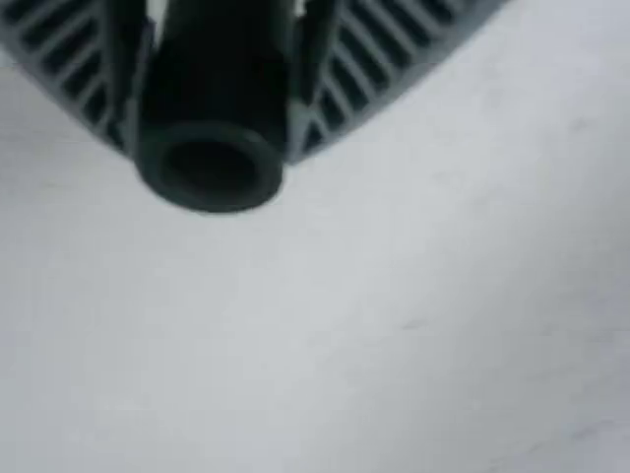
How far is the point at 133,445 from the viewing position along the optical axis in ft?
0.65

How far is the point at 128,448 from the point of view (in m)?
0.20

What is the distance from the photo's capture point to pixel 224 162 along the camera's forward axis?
0.07 metres

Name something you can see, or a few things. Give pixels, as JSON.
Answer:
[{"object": "black sleeve", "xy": [209, 148]}]
